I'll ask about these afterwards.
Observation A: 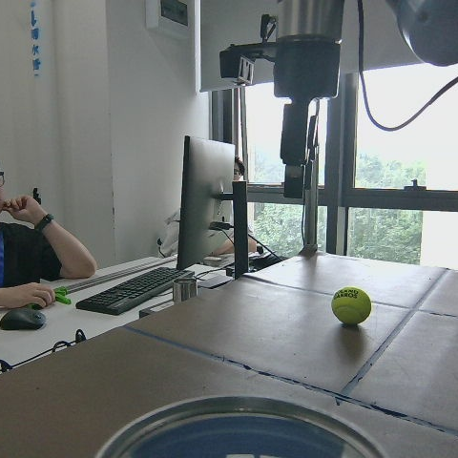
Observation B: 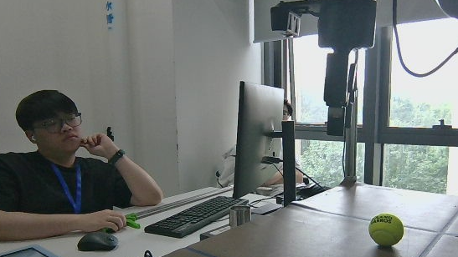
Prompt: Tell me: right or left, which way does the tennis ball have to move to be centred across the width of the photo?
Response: left

